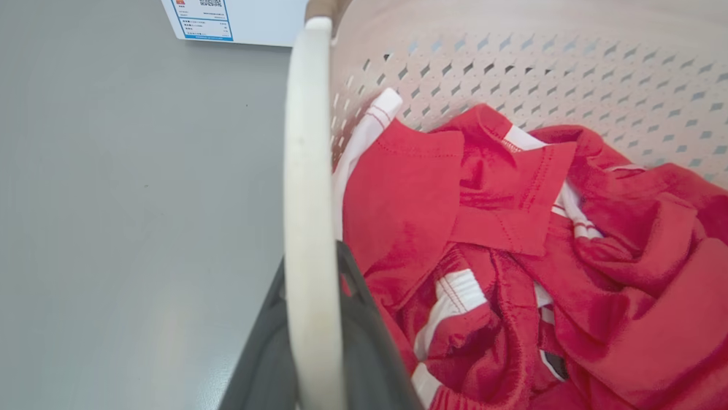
- So how far away from us is pixel (x=491, y=397) in this picture? Answer in a sentence.
- The distance from the camera to pixel (x=491, y=397) is 18.3 centimetres.
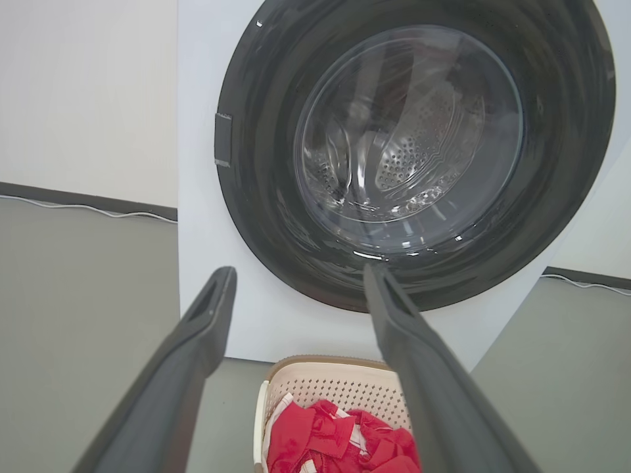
- So how far away from us is pixel (x=314, y=255) in this picture? Answer in a sentence.
- The distance from the camera to pixel (x=314, y=255) is 51.0 centimetres.
